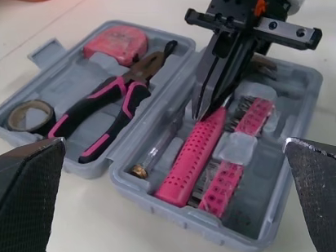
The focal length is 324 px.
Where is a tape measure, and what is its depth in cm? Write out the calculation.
Pixel: (117, 42)
Endpoints: (92, 38), (147, 50)
Size in the image = √((147 - 92)² + (50 - 38)²) = 56 px
Physical size ≈ 6.3 cm
Distance from the camera = focal length · physical size / size in the image = 324 · 6.3 / 56 = 36.5 cm
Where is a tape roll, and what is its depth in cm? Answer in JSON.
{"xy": [30, 116], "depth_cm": 29.4}
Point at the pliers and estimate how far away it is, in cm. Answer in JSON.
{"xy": [125, 113], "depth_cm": 28.0}
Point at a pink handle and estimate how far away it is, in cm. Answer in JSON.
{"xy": [190, 157], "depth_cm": 24.1}
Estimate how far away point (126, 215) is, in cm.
23.1
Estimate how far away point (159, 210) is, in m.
0.215
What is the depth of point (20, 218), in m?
0.069
